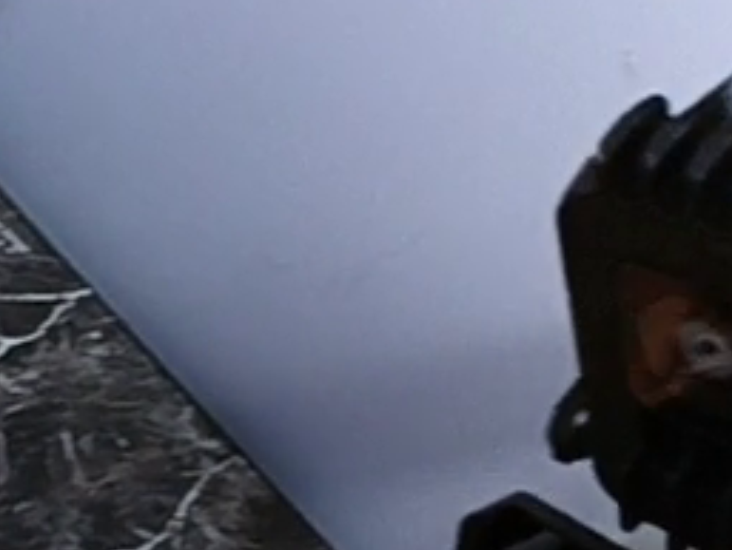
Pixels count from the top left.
Prompt: Depth estimate for the surface at (200,474), please.
(A) 26.0in
(B) 42.8in
(C) 15.8in
Response: (A)

Prompt: Estimate the camera's range to the surface at (343,212).
(A) 29.3in
(B) 11.8in
(C) 18.6in
(D) 7.5in
Response: (A)

Prompt: Which is nearest the camera out of the surface at (605,448) and the surface at (679,161)?
(A) the surface at (605,448)
(B) the surface at (679,161)
Response: (B)

Prompt: depth from camera for the surface at (653,1)
(A) 5.9in
(B) 12.3in
(C) 25.5in
(D) 2.8in
Response: (C)

Prompt: Looking at this photo, is the surface at (52,511) or the surface at (175,143) farther from where the picture was taken?
(A) the surface at (52,511)
(B) the surface at (175,143)
Response: (B)

Prompt: Can you measure the surface at (200,474) to the surface at (605,448)?
(A) 22.6in
(B) 5.8in
(C) 11.4in
(D) 44.6in
Response: (A)

Prompt: Kindly provide the distance between the surface at (653,1) and the surface at (679,161).
(A) 42.7in
(B) 24.1in
Response: (B)

